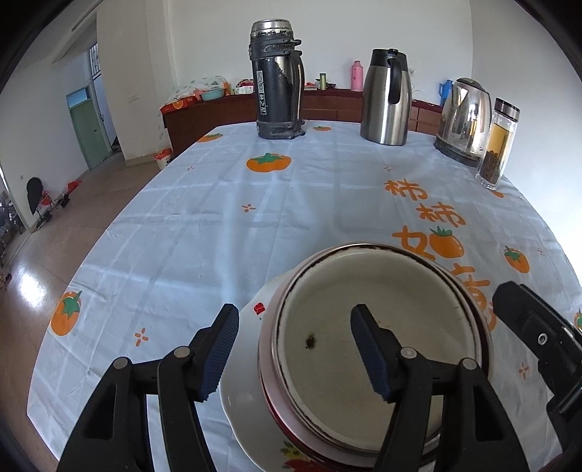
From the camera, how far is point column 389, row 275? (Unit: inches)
Roughly 4.9 in.
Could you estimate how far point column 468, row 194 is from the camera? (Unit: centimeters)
Somewhere near 32.9 cm.
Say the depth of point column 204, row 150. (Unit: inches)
I'd say 20.3 in.
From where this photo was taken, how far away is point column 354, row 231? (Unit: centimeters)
Looks like 26.4 cm.
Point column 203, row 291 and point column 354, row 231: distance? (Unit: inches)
The distance is about 7.3 in.
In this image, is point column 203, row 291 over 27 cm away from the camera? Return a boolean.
false
